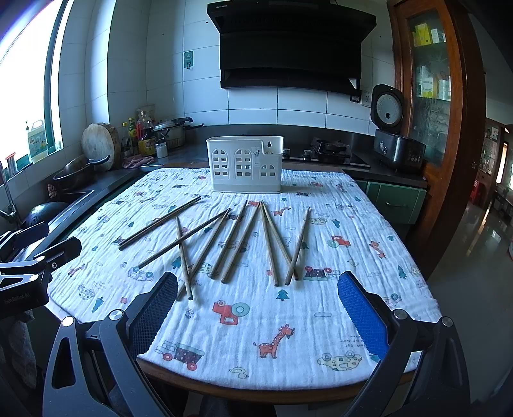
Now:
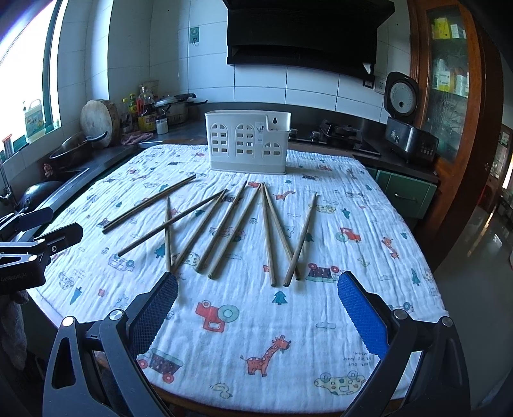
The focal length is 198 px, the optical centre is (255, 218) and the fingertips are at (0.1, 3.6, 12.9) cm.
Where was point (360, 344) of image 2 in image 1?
[354, 329]
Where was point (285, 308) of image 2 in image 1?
[287, 302]
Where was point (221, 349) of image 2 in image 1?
[236, 339]
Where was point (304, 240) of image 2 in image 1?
[300, 248]
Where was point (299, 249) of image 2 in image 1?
[296, 255]
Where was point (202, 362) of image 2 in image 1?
[221, 351]
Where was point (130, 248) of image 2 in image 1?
[148, 262]
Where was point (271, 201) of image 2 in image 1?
[270, 217]
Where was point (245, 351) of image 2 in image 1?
[257, 338]
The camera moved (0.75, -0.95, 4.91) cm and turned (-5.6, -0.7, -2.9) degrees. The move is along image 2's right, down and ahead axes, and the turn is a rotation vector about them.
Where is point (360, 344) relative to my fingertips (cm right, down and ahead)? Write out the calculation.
In image 1: (354, 329)
Lens distortion: too large to triangulate
Depth ≈ 15.3 cm
Right of the camera ≈ 10.9 cm
Down from the camera ≈ 13.0 cm
Offset = (right, down, depth) − fingertips = (10.9, 13.0, 15.3) − (0.1, 3.6, 12.9) = (10.8, 9.4, 2.4) cm
Would closing now pinch that exact spot? no
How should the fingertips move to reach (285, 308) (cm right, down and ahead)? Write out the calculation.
In image 1: (287, 302)
Lens distortion: small
Corrected for the turn = (287, 302) rotated by (5.6, 0.7, 2.9) degrees = (285, 282)
Parallax in y = 282 − 308 = -26 px
Pixels from centre = 282 − 218 = 64 px
Depth = (focal length × move down − pixels from centre × move ahead) / parallax = (198 × (-0.95) − 64 × 4.91) / (-26) = (-188.1 − 314.24) / (-26) = -502.34 / (-26) = 19.3 cm
Right of the camera ≈ 3.1 cm
Down from the camera ≈ 9.5 cm
Offset = (right, down, depth) − fingertips = (3.1, 9.5, 19.3) − (0.1, 3.6, 12.9) = (3.0, 5.9, 6.4) cm
Would closing now pinch that exact spot? no
